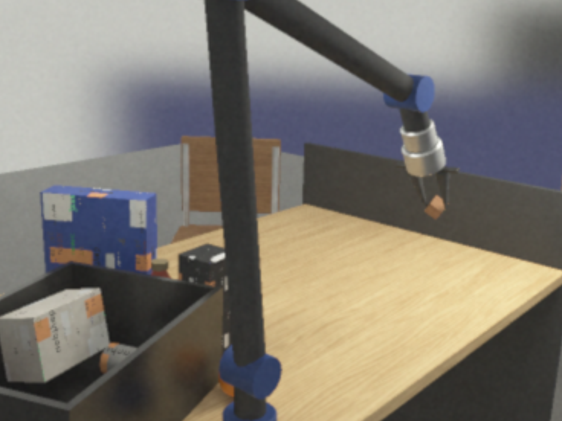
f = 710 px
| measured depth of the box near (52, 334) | 110.6 centimeters |
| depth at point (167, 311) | 123.1 centimeters |
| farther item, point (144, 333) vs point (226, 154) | Point (144, 333) |
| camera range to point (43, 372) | 108.2 centimeters |
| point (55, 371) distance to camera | 110.6 centimeters |
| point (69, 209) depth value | 129.4 centimeters |
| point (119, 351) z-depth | 121.4 centimeters |
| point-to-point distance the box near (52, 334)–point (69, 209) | 27.0 centimeters |
